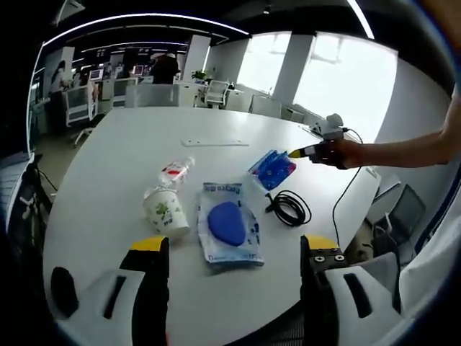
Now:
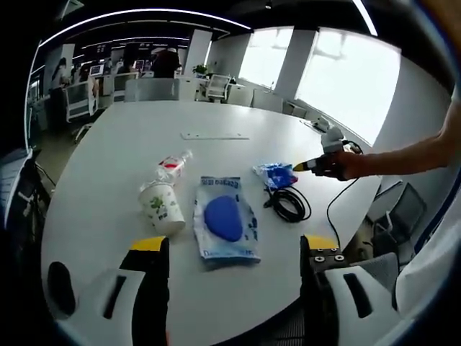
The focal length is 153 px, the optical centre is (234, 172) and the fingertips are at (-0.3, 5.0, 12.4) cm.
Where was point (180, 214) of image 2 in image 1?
[185, 220]
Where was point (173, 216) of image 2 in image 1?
[178, 222]
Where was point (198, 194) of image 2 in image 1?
[201, 200]
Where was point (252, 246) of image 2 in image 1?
[255, 250]
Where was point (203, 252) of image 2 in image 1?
[208, 257]
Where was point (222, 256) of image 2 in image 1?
[227, 260]
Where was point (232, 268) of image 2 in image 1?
[236, 272]
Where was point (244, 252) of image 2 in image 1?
[248, 256]
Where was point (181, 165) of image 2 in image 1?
[184, 171]
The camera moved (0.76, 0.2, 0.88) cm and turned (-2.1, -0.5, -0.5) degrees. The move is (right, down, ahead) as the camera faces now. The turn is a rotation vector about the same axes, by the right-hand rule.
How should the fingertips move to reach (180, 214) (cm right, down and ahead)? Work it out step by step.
Match in image 1: (185, 220)
Lens distortion: small
With the camera's turn undone = (185, 220) rotated by (2.1, 0.5, 0.5) degrees = (187, 213)
Parallax in x = 187 - 180 = 7 px, too small to triangulate
Estimated depth ≈ 23.9 cm
Right of the camera ≈ -9.2 cm
Down from the camera ≈ 7.1 cm
From the fingertips = (right, down, depth) - fingertips = (-9.2, 7.1, 23.9) - (-0.3, 5.0, 12.4) = (-8.9, 2.1, 11.5) cm
Between the fingers? no
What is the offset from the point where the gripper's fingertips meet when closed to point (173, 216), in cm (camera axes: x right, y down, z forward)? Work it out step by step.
Match in image 1: (178, 222)
Lens distortion: small
With the camera's turn undone = (178, 222) rotated by (2.1, 0.5, 0.5) degrees = (180, 215)
Parallax in x = 180 - 173 = 7 px, too small to triangulate
Estimated depth ≈ 22.1 cm
Right of the camera ≈ -9.8 cm
Down from the camera ≈ 7.0 cm
From the fingertips = (right, down, depth) - fingertips = (-9.8, 7.0, 22.1) - (-0.3, 5.0, 12.4) = (-9.5, 2.0, 9.7) cm
Between the fingers? no
